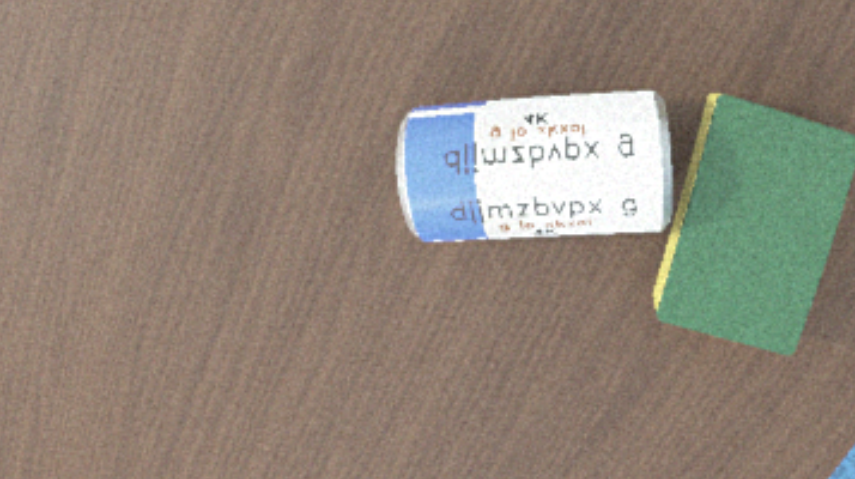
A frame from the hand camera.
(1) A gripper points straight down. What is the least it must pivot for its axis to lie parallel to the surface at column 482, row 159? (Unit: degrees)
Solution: 75
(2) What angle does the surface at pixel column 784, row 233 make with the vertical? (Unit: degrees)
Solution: 90
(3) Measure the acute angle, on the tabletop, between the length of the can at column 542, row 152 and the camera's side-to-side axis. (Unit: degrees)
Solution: 6
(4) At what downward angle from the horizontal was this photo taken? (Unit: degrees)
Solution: 72
